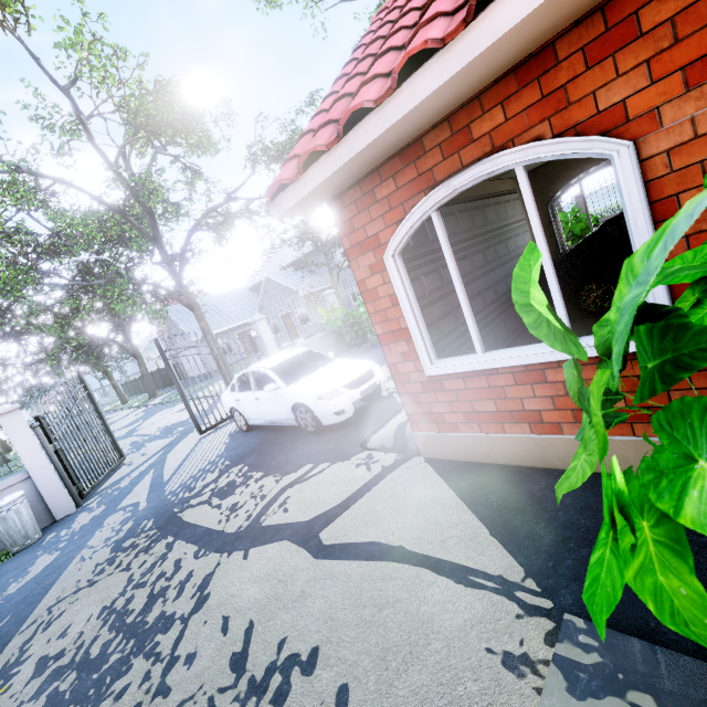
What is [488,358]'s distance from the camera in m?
3.19

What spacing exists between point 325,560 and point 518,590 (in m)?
1.65

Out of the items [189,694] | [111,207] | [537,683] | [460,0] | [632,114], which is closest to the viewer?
[537,683]

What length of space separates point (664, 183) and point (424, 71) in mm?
1600

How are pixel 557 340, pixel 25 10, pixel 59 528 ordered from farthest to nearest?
1. pixel 25 10
2. pixel 59 528
3. pixel 557 340

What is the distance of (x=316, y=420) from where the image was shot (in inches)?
246

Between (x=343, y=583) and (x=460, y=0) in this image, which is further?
(x=343, y=583)

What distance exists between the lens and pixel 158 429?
14.0 meters

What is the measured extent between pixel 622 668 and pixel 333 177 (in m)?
3.59

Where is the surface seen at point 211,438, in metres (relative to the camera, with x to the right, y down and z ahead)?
(-3.72, 2.22, 9.27)

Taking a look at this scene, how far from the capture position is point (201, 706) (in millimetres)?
2320

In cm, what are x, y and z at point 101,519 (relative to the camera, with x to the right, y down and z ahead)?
(-462, 304, 647)

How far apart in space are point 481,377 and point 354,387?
3.14m

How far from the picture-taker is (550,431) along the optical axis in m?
3.11

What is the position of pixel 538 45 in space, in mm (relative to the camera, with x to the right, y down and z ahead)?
(1153, -1917, 2203)

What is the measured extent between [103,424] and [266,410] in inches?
247

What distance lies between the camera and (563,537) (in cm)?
251

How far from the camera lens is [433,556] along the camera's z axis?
2783 millimetres

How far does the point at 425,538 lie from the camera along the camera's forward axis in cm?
299

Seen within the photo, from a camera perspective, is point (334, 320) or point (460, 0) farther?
point (334, 320)

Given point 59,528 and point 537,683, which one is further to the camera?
point 59,528

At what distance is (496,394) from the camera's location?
3322 millimetres

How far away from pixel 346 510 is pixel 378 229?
296 cm
